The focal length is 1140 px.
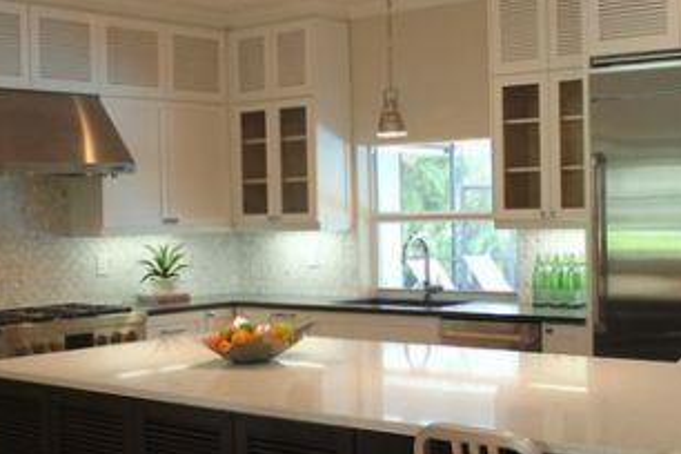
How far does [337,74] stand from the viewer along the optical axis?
23.7 feet

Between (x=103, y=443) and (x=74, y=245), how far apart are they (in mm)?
3252

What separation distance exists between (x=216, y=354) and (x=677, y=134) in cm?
240

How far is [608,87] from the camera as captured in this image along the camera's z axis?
544 cm

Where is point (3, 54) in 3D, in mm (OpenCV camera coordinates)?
(-1789, -913, 6309)

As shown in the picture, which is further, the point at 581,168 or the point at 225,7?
the point at 225,7

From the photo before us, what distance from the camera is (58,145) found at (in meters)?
6.31

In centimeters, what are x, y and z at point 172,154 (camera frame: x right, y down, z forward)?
(-103, -44, 716)

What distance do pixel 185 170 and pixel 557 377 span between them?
13.3 ft

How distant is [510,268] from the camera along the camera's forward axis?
6827 millimetres

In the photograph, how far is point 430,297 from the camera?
6996mm

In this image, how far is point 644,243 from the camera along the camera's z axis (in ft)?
17.5

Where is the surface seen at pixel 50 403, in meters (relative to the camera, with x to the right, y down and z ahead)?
(-1.03, 0.63, 4.12)

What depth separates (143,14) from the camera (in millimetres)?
6977

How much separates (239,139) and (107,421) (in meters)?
3.77

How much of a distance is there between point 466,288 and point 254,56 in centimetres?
200

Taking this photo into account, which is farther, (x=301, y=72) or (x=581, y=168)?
(x=301, y=72)

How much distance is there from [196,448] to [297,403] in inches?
18.8

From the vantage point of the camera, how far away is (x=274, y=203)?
7.29m

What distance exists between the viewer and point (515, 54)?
20.2 ft
